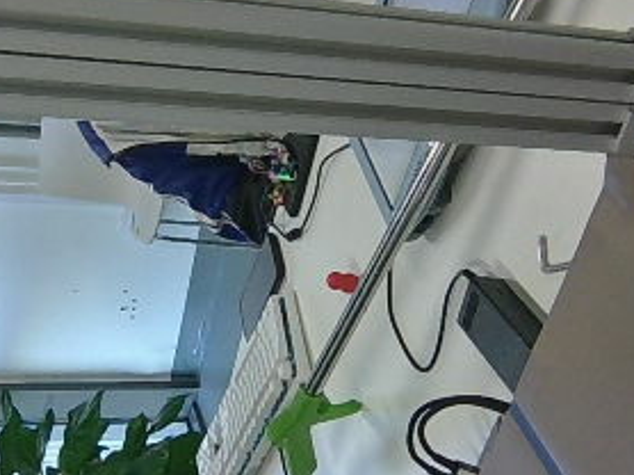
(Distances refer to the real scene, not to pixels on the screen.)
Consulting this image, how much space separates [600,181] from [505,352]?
0.493ft

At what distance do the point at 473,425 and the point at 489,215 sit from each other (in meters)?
0.176

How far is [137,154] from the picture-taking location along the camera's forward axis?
65.00 inches

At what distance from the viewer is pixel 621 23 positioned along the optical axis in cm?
75.3

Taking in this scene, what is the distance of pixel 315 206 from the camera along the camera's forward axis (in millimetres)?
1242

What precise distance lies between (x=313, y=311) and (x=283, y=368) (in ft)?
0.263

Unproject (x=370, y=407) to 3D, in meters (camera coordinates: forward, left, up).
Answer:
(1.098, -0.055, -0.176)

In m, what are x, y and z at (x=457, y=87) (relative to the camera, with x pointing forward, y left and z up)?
(0.536, -0.070, 0.075)

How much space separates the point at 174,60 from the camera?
0.482m

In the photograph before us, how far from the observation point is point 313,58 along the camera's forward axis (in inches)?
19.85

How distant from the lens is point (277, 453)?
1.356 metres

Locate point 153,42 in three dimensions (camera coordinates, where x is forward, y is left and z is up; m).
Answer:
(0.475, 0.074, 0.088)

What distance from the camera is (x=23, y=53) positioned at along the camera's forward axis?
1.509 ft

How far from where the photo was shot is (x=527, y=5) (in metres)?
0.798

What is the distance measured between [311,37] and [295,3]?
0.059ft

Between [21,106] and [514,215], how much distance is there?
0.488m

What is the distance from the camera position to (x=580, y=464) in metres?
0.657

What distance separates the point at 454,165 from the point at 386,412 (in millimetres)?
271
